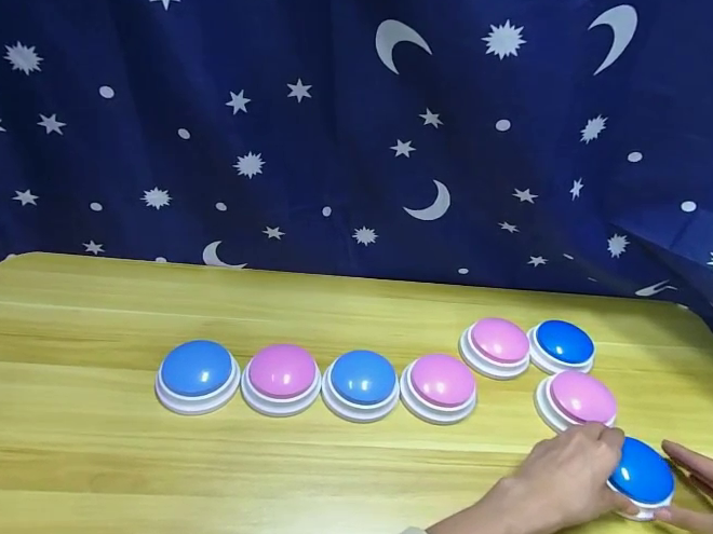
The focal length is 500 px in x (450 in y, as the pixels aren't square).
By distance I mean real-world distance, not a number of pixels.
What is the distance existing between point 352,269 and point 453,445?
300mm

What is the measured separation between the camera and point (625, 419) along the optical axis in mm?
599

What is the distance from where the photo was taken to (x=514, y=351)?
62.9cm

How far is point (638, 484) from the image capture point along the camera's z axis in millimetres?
507

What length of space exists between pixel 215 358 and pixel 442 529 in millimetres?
287

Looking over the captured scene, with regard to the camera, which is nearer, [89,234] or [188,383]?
[188,383]

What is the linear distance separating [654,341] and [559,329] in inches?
6.04

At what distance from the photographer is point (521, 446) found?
0.56 meters

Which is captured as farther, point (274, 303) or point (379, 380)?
point (274, 303)

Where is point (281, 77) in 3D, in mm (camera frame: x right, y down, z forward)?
(-80, -225, 518)

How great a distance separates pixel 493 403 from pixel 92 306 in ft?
1.62

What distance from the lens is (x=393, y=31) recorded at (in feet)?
1.46

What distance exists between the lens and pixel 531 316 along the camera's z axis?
703 mm

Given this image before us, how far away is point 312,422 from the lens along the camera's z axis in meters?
0.54

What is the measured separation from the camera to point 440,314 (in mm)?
689

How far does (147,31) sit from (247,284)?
351 millimetres

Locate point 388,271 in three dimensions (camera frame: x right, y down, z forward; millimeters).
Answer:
(48, 7, 739)

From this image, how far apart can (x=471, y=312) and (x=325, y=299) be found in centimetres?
20.5

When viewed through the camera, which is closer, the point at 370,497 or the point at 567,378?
the point at 370,497

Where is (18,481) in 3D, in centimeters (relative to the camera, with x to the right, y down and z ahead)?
(-29.8, 21.0, 45.2)

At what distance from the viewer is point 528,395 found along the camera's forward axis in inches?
23.79
